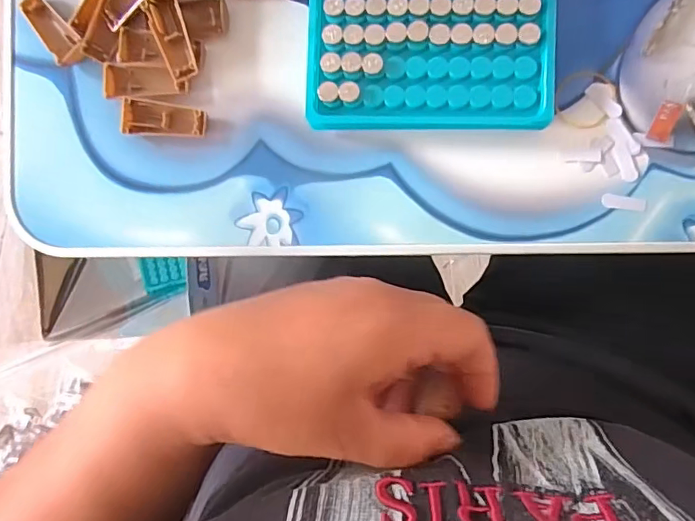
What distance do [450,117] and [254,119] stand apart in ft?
0.375

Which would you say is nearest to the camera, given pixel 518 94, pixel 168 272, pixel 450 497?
pixel 450 497

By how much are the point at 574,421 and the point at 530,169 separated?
0.133 meters

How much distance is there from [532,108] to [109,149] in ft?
0.811

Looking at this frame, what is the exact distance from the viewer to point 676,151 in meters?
0.276

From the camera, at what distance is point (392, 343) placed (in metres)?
0.190

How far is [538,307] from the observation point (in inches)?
17.59

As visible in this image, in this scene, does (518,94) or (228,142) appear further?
(228,142)

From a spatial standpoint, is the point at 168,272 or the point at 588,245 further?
the point at 168,272

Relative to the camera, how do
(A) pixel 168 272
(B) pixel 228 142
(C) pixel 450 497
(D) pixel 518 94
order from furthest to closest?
(A) pixel 168 272, (B) pixel 228 142, (D) pixel 518 94, (C) pixel 450 497

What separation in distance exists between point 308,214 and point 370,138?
0.057 meters

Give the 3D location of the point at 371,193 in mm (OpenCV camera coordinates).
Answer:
(14, -40, 294)

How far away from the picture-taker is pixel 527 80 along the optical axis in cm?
26.8

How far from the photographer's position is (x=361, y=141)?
295mm

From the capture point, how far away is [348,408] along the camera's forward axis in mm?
186

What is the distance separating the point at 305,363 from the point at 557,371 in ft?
0.678

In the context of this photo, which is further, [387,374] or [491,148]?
[491,148]

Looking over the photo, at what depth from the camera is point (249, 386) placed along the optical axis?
18.1cm

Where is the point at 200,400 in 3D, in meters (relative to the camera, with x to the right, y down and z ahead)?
(-0.052, 0.049, 0.180)

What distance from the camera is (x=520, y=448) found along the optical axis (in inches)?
8.98

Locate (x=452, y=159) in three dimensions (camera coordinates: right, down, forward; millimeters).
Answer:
(60, -59, 288)

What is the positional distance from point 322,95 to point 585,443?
212 mm

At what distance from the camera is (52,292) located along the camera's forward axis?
740mm
